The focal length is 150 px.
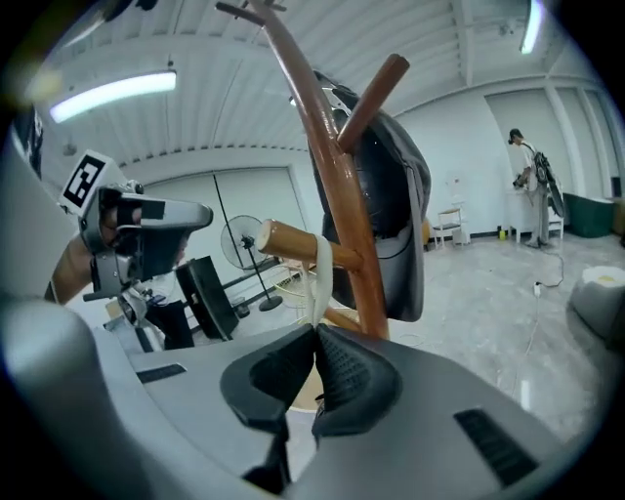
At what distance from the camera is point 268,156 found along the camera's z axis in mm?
3939

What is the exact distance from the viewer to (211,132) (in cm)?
232.9

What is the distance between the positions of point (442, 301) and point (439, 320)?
16.01 inches

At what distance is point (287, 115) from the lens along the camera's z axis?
2.732m

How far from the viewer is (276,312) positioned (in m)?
2.879

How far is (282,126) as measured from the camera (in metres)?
3.081

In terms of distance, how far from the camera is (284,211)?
4686mm

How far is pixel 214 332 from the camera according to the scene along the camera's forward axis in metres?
2.315

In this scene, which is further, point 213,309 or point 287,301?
point 287,301

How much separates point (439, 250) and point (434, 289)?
1740 mm

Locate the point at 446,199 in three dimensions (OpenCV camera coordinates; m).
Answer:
(3.469, -1.348, 2.981)

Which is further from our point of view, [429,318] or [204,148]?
[204,148]

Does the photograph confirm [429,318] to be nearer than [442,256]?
Yes

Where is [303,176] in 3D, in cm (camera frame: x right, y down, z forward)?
(-36.6, -261.7, 482.8)

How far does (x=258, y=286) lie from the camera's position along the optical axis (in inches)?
154.27

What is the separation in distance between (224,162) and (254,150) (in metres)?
0.987

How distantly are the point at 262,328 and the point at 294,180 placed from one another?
444.7cm
